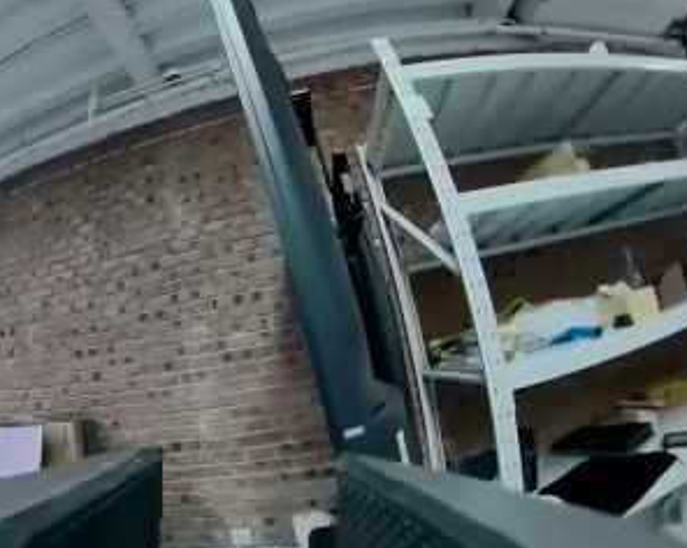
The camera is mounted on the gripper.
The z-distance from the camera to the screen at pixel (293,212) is 0.2 meters.
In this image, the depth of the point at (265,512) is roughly 1.2 meters.
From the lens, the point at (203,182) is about 1.6 meters away.
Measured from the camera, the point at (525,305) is 1.2 meters away.
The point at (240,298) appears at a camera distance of 1.4 meters.
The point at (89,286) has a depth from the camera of 1.4 meters.
